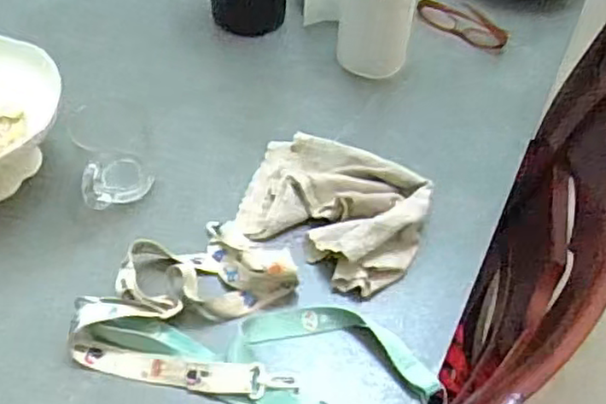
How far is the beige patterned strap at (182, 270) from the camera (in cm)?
59.4
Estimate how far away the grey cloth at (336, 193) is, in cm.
67.0
